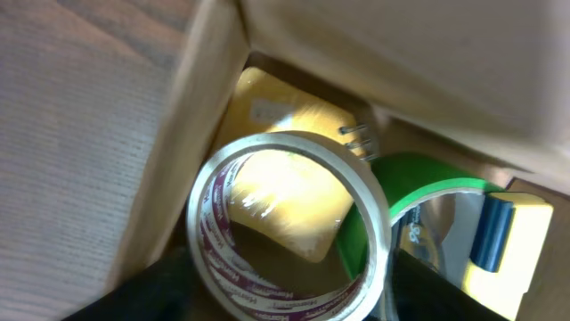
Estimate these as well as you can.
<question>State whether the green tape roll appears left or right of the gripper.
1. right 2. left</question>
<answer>1</answer>
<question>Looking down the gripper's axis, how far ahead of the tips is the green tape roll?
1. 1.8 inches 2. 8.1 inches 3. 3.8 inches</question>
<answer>1</answer>
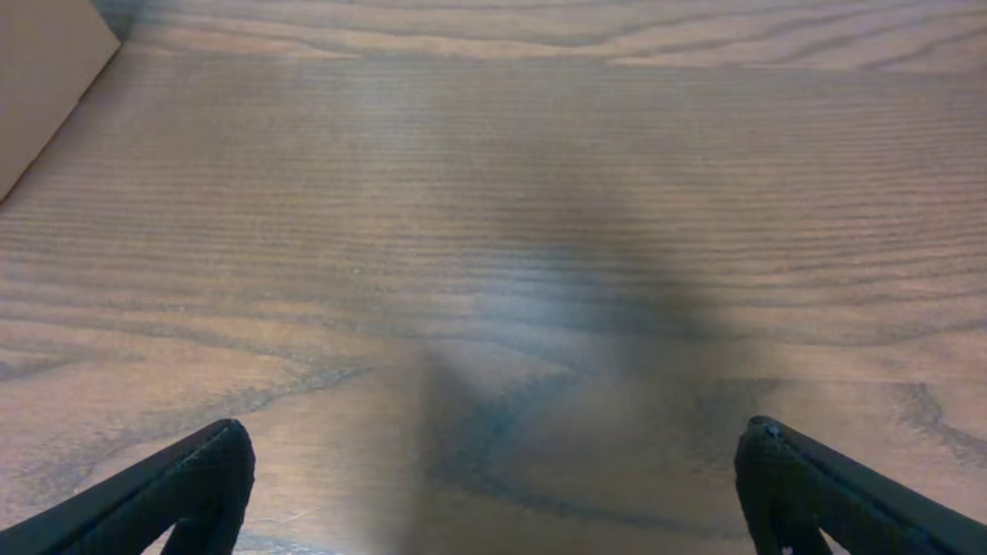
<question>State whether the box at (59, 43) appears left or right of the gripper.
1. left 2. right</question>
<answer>1</answer>
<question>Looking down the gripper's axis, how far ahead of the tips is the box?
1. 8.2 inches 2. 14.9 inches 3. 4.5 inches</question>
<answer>1</answer>
